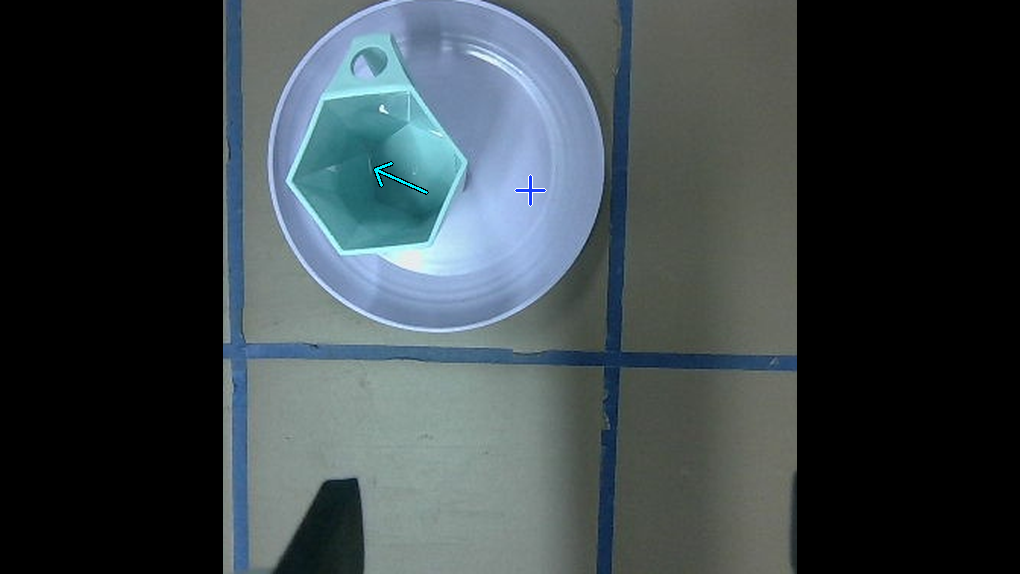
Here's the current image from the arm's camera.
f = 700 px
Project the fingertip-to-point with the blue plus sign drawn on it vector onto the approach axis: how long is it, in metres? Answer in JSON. {"result_m": 0.289}
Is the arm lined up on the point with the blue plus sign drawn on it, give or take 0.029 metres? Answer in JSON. {"result": false}
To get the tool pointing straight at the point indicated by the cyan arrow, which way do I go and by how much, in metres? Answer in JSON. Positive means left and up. {"left_m": 0.102, "up_m": 0.070}
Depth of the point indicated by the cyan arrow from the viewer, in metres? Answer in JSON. {"result_m": 0.442}
